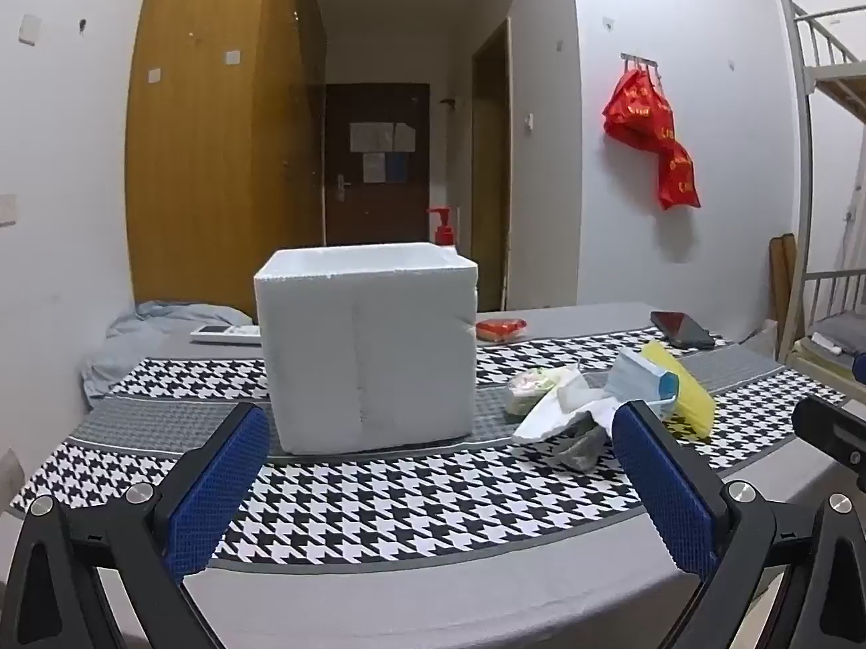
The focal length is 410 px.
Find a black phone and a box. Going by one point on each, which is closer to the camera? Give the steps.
Black phone: at (680, 330), depth ≈ 60.9 cm
Box: at (368, 332), depth ≈ 32.0 cm
Compare the depths: 32.0 < 60.9
Closer: box
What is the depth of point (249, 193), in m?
1.420
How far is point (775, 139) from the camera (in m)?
1.666
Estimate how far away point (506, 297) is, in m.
2.475
